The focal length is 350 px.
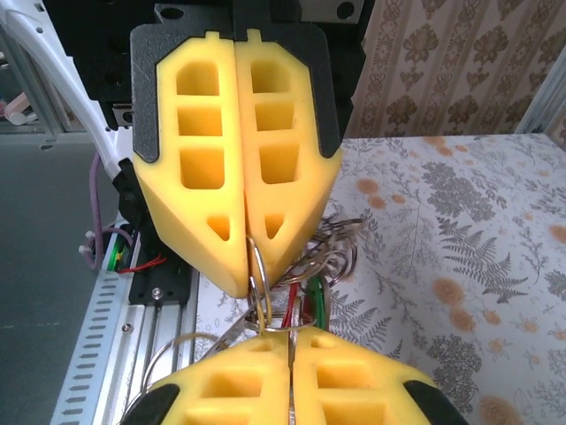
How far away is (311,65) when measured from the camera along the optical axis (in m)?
0.094

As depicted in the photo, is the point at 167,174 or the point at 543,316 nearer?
the point at 167,174

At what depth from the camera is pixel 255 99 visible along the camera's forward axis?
3.47 inches

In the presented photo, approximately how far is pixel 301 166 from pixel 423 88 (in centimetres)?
73.1

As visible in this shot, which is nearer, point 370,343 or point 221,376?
point 221,376

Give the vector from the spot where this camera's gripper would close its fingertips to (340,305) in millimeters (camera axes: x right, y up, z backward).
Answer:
(66, -80, -335)

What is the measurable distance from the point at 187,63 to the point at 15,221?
1.846 ft

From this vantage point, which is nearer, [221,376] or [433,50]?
[221,376]

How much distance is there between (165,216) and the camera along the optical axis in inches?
3.30

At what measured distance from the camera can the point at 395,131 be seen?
2.565 feet

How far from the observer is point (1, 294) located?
421 mm

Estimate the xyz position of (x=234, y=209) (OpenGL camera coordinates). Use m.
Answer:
(-0.012, 0.001, -0.080)

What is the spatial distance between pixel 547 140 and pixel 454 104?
20.4 cm

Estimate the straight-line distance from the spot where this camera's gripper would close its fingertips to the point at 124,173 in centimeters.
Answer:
33.0

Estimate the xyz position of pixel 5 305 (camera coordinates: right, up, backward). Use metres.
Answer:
(-0.337, -0.113, -0.411)

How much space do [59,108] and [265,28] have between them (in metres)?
0.702

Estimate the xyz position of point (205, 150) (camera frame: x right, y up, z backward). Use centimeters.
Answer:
(-1.9, 1.5, -8.3)

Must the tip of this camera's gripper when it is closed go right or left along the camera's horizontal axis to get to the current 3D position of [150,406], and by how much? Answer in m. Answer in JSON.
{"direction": "left", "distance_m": 0.024}

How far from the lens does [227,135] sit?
84mm

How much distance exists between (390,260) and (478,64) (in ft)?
1.590

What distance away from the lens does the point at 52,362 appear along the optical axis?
0.367m

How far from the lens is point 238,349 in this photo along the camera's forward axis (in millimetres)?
76

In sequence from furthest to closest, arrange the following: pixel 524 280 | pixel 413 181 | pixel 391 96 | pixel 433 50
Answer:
1. pixel 391 96
2. pixel 433 50
3. pixel 413 181
4. pixel 524 280

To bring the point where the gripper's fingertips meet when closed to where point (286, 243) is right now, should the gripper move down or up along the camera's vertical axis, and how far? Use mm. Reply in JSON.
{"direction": "up", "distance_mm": 28}

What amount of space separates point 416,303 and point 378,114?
45.3 centimetres

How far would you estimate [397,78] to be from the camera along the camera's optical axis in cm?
69.2

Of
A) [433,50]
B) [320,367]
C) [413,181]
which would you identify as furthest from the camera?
[433,50]
